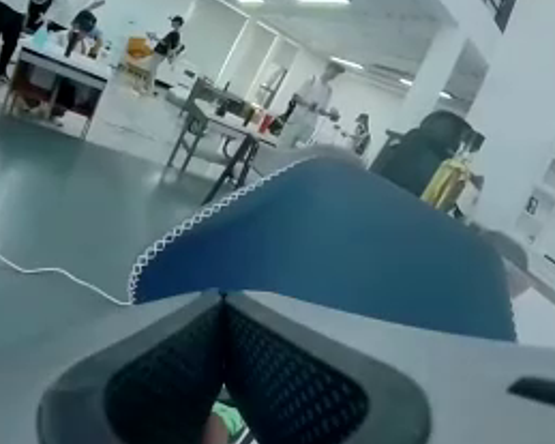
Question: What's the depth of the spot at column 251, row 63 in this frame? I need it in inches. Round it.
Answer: 205 in

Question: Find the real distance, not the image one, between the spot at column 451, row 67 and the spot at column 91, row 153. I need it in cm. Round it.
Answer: 339 cm

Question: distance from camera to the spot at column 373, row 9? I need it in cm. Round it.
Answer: 393 cm

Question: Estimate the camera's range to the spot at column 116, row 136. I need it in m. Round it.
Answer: 2.76 m

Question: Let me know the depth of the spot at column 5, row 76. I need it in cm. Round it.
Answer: 234 cm

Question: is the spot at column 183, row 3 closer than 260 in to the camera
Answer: yes

